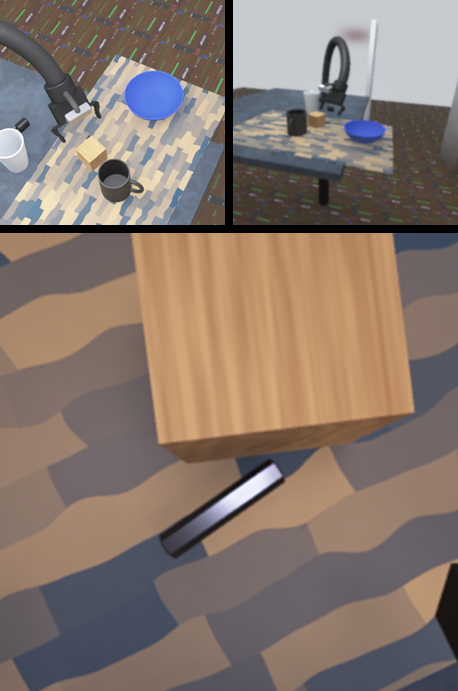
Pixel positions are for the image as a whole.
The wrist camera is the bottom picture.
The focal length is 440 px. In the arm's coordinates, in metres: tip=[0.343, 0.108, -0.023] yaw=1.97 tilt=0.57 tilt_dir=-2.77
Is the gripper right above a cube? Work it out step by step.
Cube: pixel (269, 307)
Going straight down, the gripper lands at: (213, 563)
Offset right in the picture ≈ 0.017 m
Offset up in the picture ≈ 0.062 m
Picture right, in the arm's axes = (cos(yaw), sin(yaw)) = (cos(1.97), sin(1.97)) = (-0.389, 0.921)
Picture up, in the arm's axes = (-sin(yaw), cos(yaw)) = (-0.921, -0.389)
Move = offset right · picture right + offset up · picture up = 0.017 · (-0.389, 0.921) + 0.062 · (-0.921, -0.389) = (-0.064, -0.008) m
Target = tip + move = (0.343, 0.108) + (-0.064, -0.008) = (0.279, 0.100) m
Length of the move = √((-0.064)² + (-0.008)²) = 0.064 m
Lined up (within 0.02 m)? 0.064 ≥ 0.02, so no
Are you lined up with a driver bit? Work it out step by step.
Driver bit: pixel (222, 509)
Going straight down, the gripper lands at: (213, 563)
Offset right in the picture ≈ 0.004 m
Offset up in the picture ≈ 0.018 m
Picture right, in the arm's axes = (cos(yaw), sin(yaw)) = (cos(1.97), sin(1.97)) = (-0.389, 0.921)
Picture up, in the arm's axes = (-sin(yaw), cos(yaw)) = (-0.921, -0.389)
Move = offset right · picture right + offset up · picture up = 0.004 · (-0.389, 0.921) + 0.018 · (-0.921, -0.389) = (-0.018, -0.003) m
Target = tip + move = (0.343, 0.108) + (-0.018, -0.003) = (0.325, 0.105) m
Length of the move = √((-0.018)² + (-0.003)²) = 0.018 m
Lined up (within 0.02 m)? 0.018 < 0.02, so yes
